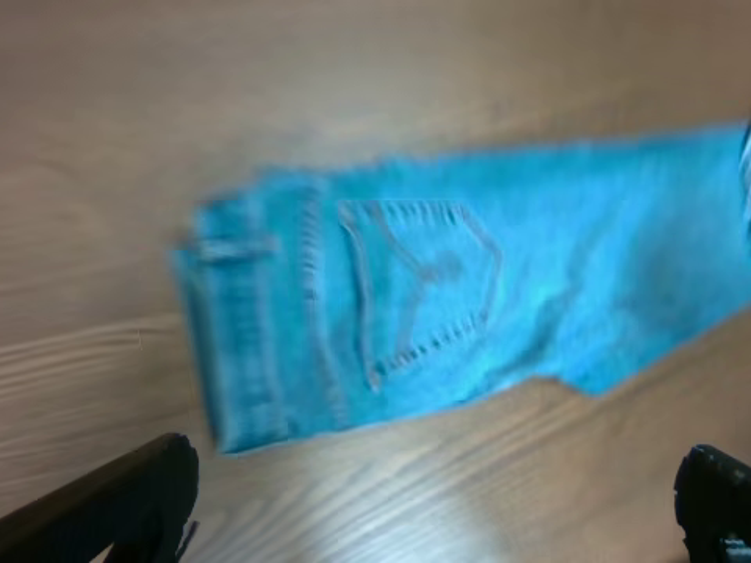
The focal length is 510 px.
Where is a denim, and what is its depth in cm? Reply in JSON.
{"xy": [401, 283], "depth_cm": 43.1}
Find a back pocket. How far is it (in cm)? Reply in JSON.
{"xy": [426, 251], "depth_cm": 44.1}
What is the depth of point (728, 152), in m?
0.548
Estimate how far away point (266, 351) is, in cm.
39.4
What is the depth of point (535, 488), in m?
0.475
